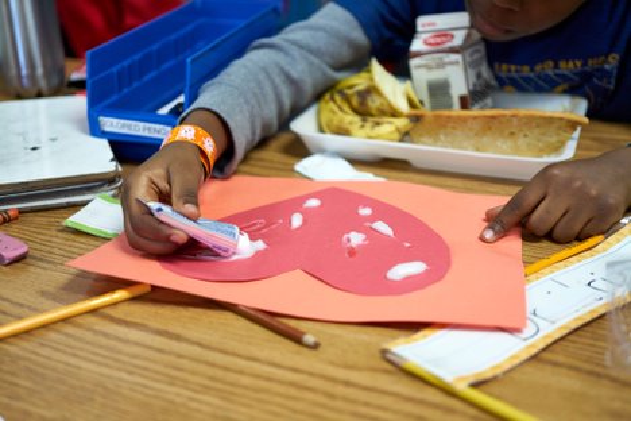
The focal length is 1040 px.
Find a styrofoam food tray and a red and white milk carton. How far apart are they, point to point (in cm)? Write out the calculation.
Styrofoam food tray: at (446, 154), depth ~ 87.7 cm
Red and white milk carton: at (449, 64), depth ~ 93.9 cm
Gap in the image plane ~ 8.6 cm
Depth gap = 93.9 - 87.7 = 6.2 cm
Straight-line distance = sqrt(gap in the image plane**2 + depth gap**2) = sqrt(8.6**2 + 6.2**2) = 10.6 cm
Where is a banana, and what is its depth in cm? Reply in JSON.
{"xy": [368, 105], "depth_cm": 94.0}
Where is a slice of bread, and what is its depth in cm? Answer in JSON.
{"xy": [496, 130], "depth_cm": 88.7}
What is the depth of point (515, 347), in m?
0.66
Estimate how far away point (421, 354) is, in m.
0.66
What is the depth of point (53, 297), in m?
0.72
